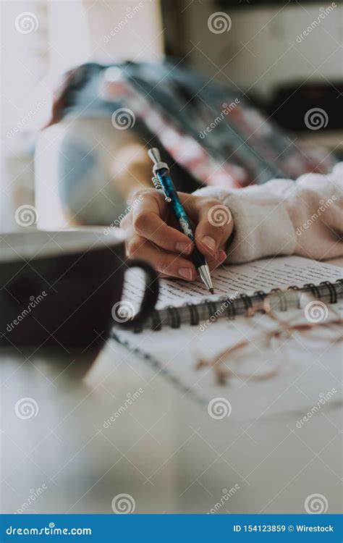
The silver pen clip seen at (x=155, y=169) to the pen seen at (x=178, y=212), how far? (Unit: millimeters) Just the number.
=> 45
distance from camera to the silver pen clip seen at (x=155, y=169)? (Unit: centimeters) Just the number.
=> 71.1
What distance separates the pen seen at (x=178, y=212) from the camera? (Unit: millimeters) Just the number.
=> 693
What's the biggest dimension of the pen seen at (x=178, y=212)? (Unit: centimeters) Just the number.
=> 12.8
